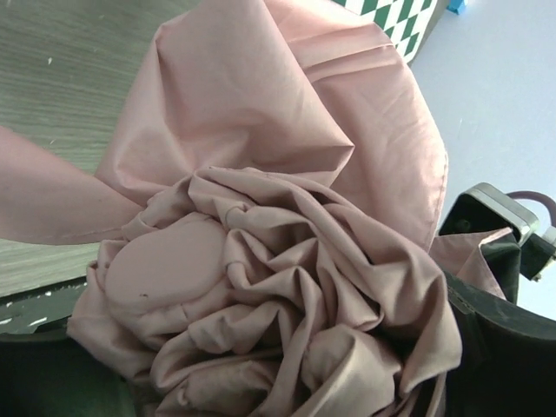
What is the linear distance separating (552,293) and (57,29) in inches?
29.62

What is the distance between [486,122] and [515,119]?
0.047m

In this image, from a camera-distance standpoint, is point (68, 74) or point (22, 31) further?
point (68, 74)

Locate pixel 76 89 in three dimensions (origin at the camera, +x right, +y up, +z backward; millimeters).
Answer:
(-118, 70, -231)

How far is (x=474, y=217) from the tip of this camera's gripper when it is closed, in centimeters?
12.1

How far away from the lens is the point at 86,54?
8.76 inches

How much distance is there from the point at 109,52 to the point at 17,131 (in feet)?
0.223

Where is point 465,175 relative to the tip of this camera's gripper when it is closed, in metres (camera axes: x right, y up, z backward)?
(0.334, 0.079, -0.511)

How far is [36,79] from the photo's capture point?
0.212 meters

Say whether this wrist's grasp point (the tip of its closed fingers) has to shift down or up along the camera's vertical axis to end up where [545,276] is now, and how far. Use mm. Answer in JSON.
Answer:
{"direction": "down", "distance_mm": 100}

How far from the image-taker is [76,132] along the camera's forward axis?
9.72 inches

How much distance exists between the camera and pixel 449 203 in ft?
2.217

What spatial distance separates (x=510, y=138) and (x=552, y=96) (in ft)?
0.298

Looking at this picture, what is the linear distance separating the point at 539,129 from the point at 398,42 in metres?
0.292

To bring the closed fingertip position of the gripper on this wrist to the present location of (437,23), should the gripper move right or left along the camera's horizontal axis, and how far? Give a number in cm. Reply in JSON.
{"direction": "right", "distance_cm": 28.4}

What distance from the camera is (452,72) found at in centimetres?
65.7

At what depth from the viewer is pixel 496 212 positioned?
0.650 ft

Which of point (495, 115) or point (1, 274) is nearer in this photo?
point (1, 274)

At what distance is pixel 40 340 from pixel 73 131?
0.800 ft

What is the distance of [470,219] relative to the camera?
0.211 m

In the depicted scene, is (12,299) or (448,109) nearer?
(12,299)

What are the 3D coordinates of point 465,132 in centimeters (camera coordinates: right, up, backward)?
(34.2, 13.9, -65.5)

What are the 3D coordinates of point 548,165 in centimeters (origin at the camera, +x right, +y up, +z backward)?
(46.0, 7.3, -59.4)

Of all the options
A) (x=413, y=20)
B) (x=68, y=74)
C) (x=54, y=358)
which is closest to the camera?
(x=54, y=358)

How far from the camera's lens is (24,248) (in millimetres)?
270

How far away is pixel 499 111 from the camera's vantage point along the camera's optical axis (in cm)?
62.5

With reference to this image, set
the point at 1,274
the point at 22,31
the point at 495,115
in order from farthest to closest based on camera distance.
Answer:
1. the point at 495,115
2. the point at 1,274
3. the point at 22,31
